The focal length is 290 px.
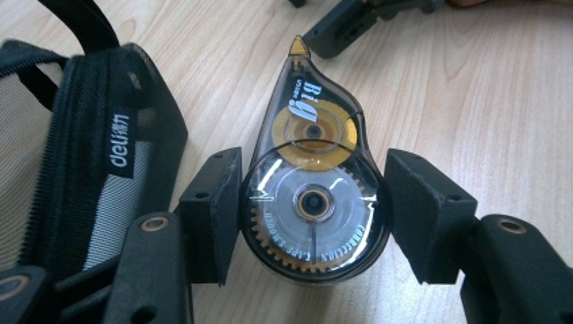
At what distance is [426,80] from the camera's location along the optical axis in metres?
0.18

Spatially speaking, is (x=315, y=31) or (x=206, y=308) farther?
(x=315, y=31)

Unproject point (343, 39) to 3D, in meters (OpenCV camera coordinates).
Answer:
(0.034, -0.072, 0.173)

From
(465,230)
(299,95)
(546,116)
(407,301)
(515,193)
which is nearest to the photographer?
(465,230)

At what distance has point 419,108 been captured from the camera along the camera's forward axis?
0.17m

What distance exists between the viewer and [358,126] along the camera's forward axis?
0.314 feet

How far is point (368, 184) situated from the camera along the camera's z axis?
87mm

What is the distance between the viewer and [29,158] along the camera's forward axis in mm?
164

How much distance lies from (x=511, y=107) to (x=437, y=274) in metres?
0.15

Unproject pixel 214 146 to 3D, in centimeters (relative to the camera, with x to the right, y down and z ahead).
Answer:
(-4.0, -0.9, 16.4)

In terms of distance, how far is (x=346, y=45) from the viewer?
17.7 cm

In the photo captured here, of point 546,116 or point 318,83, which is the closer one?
point 318,83

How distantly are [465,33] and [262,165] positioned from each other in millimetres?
194

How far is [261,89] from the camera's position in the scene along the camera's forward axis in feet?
0.59

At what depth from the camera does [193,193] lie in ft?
0.23

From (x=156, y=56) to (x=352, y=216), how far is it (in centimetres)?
17.8
